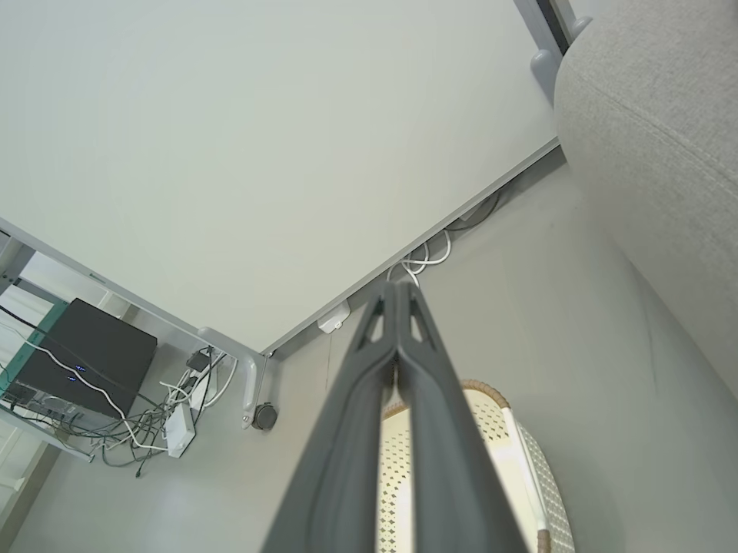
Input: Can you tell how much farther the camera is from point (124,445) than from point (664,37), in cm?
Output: roughly 137.7 centimeters
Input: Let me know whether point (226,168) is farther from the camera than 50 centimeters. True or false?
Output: true
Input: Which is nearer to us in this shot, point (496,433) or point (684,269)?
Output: point (684,269)
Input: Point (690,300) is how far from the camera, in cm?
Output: roughly 25.8 centimeters
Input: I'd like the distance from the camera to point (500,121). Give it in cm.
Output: roughly 69.1 centimeters
